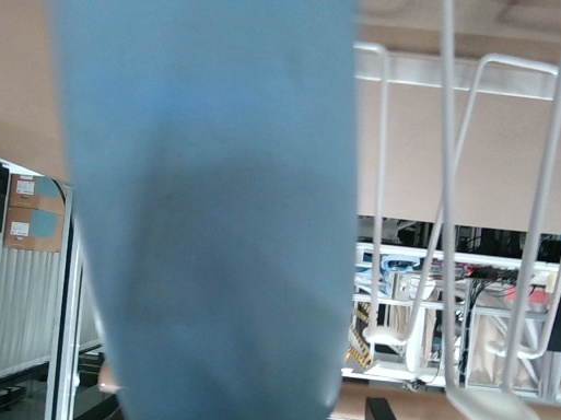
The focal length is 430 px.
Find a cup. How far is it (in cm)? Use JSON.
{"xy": [208, 218], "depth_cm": 9.9}
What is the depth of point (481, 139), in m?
0.343
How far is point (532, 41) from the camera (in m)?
0.204
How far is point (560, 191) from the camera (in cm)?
48.3
